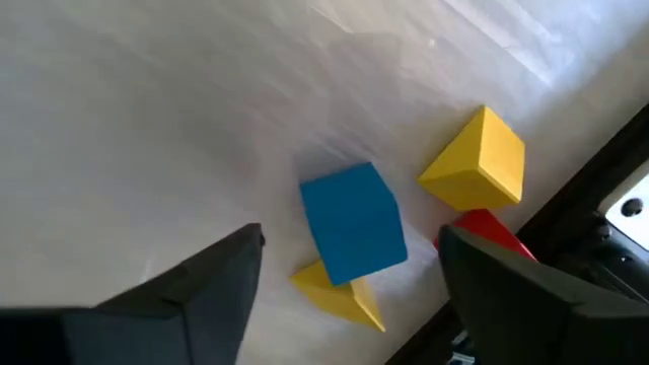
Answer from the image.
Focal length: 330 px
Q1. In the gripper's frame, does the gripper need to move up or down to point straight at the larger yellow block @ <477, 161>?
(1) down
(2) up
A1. 2

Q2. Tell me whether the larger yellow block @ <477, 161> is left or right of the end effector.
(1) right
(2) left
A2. 1

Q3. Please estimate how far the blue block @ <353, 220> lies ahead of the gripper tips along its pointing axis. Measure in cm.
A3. 0.8cm

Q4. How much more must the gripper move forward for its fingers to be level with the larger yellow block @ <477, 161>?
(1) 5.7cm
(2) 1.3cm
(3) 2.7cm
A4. 2

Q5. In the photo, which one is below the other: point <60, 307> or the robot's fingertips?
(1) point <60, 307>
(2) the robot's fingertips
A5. 1

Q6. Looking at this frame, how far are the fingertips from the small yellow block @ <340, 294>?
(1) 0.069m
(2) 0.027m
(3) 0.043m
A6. 3

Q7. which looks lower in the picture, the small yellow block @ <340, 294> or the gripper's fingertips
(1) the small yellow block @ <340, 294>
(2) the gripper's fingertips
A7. 1

